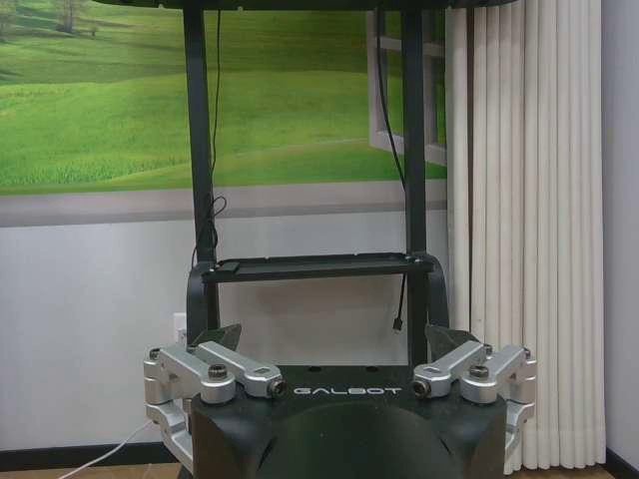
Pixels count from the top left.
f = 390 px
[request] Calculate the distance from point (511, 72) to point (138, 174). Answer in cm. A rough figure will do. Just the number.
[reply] 98
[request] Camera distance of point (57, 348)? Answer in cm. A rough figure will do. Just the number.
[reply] 108
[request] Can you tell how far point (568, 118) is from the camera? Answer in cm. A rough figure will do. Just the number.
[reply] 94
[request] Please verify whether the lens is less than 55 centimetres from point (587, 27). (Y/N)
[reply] N
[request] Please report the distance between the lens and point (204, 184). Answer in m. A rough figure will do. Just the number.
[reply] 0.91
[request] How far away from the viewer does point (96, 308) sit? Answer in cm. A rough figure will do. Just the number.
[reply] 107
